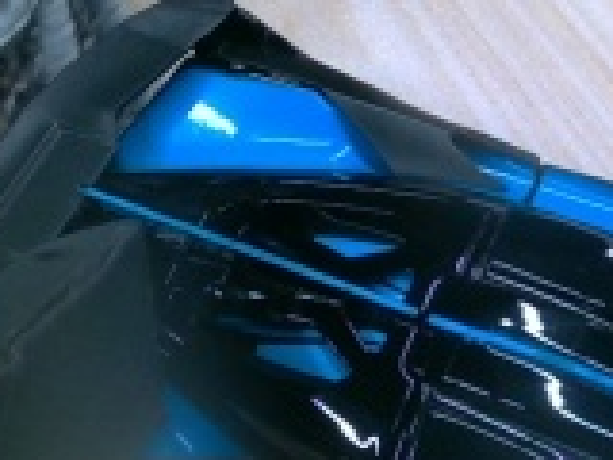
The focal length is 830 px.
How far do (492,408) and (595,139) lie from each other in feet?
0.220

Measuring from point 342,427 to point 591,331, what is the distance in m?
0.028

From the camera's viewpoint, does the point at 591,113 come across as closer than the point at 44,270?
No

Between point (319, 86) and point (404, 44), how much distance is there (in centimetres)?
4.4

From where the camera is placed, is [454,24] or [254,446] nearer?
[254,446]

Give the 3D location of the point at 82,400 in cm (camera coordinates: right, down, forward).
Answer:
(-1.8, 1.4, 7.4)

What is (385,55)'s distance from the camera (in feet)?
0.493

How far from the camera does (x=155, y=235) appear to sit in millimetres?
100

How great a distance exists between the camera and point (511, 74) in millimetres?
144

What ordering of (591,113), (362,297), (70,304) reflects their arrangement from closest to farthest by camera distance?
(70,304) < (362,297) < (591,113)

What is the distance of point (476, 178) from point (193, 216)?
1.38 inches

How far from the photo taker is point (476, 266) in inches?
3.58

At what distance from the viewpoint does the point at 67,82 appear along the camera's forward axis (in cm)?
11.4

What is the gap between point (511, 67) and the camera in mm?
144

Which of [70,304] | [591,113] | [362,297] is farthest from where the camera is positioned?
[591,113]

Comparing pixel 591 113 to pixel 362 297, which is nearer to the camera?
pixel 362 297

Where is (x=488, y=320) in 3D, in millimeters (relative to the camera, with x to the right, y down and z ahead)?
(20, 10, 88)

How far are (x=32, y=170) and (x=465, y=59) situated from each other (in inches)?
3.00

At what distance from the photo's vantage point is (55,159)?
10.9 centimetres

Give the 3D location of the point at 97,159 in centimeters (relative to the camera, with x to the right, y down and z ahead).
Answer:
(-2.5, -0.9, 11.0)

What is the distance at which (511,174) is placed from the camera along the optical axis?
0.104 m

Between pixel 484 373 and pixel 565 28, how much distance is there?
84 mm

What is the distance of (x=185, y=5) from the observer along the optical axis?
117mm
